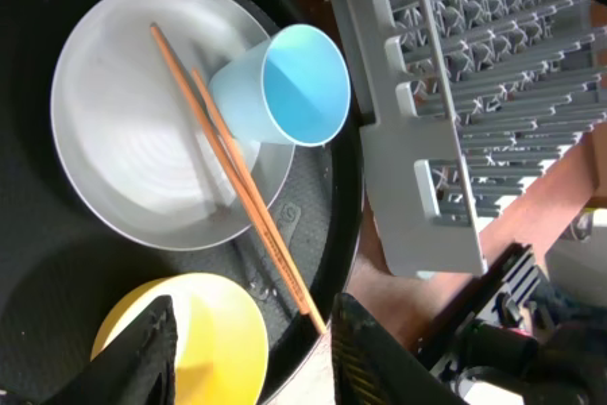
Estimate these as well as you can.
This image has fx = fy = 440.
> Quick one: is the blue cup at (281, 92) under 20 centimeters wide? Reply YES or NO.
YES
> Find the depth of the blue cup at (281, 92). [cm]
approx. 30.6 centimeters
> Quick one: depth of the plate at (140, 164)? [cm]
approx. 30.2 centimeters
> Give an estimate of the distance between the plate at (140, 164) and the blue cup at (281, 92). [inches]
approx. 4.3 inches
